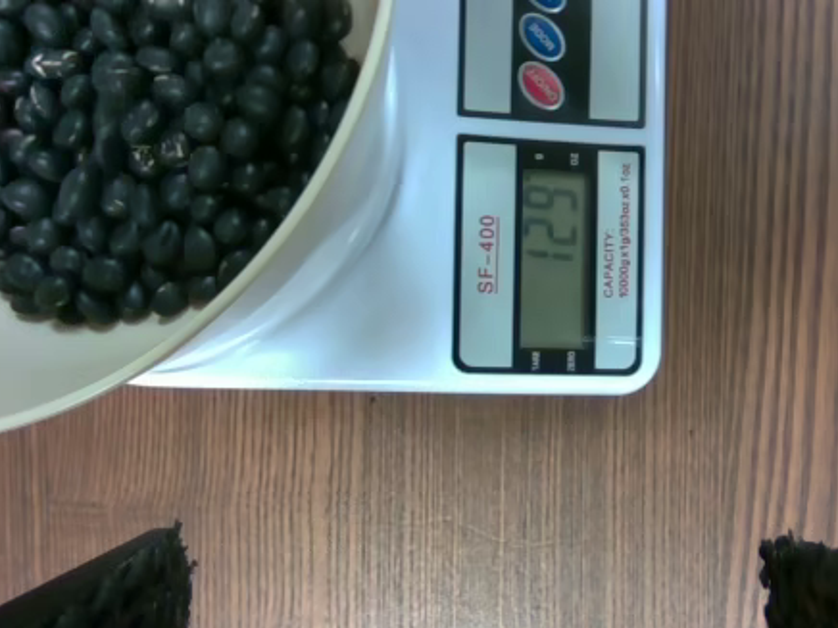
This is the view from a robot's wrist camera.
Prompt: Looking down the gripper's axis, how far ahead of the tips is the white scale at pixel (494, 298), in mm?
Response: 96

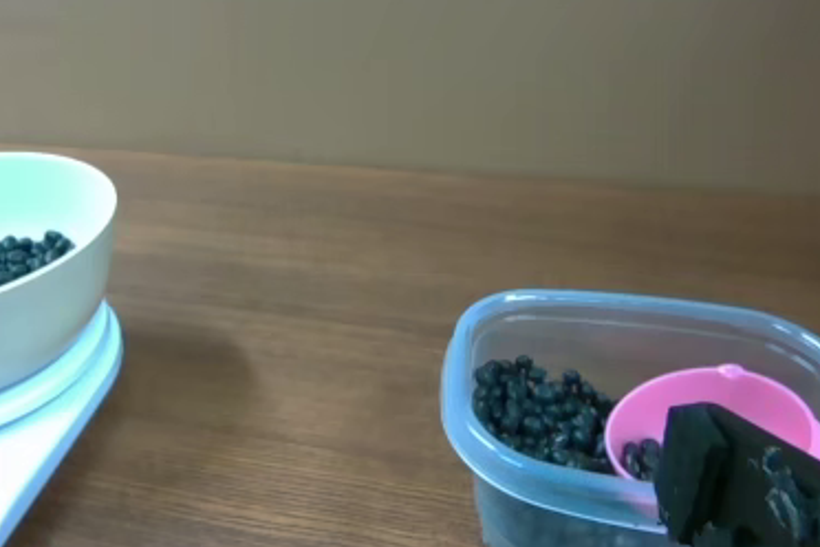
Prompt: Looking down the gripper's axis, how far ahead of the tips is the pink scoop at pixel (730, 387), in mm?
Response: 152

